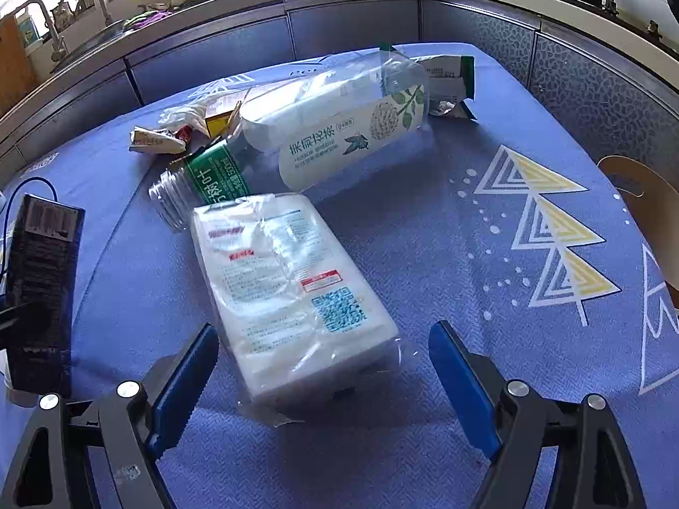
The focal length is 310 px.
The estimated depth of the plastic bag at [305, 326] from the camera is 11 centimeters.
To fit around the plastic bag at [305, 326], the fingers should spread 6 centimeters.
